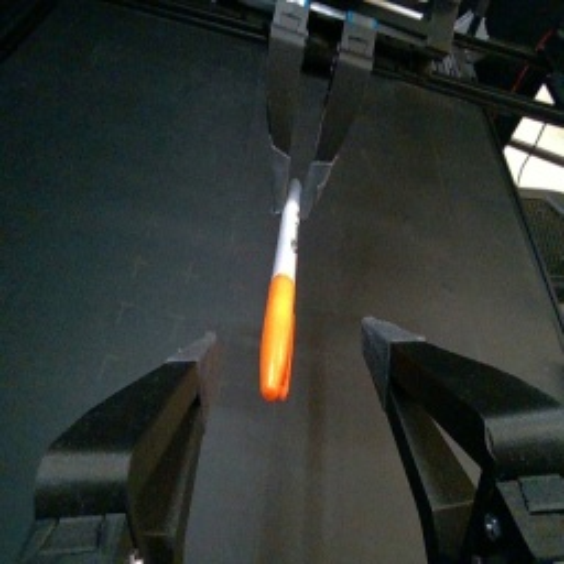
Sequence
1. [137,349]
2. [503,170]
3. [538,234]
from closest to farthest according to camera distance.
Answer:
[137,349]
[503,170]
[538,234]

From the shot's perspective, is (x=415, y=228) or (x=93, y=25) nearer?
(x=415, y=228)

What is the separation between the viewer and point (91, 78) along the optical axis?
0.467 meters

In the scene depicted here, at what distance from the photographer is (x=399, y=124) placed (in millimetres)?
558

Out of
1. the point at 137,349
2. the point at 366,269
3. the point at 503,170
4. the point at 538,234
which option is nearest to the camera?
the point at 137,349

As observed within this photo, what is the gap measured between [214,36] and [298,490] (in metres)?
0.555

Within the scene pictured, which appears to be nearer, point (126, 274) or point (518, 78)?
point (126, 274)

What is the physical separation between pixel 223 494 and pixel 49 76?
1.511 ft

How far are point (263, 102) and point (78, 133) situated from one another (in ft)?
0.824

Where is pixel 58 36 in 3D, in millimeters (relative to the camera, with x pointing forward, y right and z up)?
(499, -327, 274)

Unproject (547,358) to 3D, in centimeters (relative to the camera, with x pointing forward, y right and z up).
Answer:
(38.8, 30.2, -6.1)

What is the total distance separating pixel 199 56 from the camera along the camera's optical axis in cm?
54.4

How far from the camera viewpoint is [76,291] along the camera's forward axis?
0.317 meters

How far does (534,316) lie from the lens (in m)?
0.415

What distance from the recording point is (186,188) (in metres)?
0.403

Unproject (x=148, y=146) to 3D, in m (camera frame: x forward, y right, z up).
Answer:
(0.424, -0.165, 0.129)

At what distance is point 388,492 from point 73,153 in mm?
427

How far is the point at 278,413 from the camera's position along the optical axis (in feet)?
0.998

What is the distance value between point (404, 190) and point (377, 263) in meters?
0.122

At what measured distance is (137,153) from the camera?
41.5 cm

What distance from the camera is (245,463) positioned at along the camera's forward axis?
28.0cm

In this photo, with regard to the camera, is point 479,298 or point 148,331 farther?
point 479,298

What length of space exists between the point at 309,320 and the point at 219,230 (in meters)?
0.125
